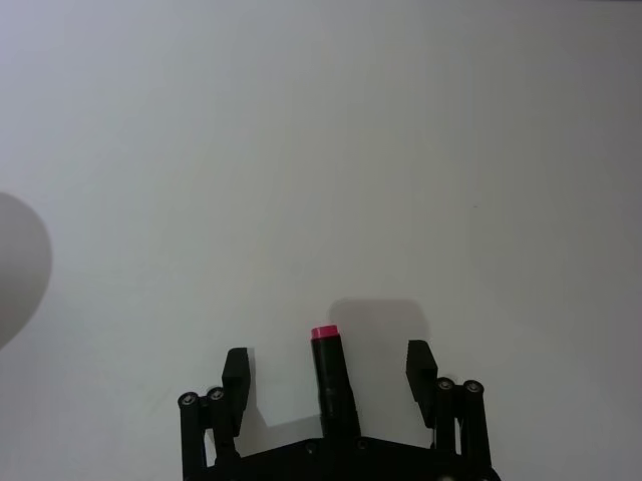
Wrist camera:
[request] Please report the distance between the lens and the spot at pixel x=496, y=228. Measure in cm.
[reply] About 23.9 cm from the camera.
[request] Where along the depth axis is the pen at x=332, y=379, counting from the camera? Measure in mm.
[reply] That's 177 mm.
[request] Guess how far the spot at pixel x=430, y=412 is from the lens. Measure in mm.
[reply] That's 144 mm.
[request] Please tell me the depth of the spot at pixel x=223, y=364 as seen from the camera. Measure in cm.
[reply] The spot at pixel x=223, y=364 sits about 19.0 cm away.
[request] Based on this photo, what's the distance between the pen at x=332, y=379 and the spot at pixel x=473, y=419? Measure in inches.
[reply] Straight line: 2.5 in.
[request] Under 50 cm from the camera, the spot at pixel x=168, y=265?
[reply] yes
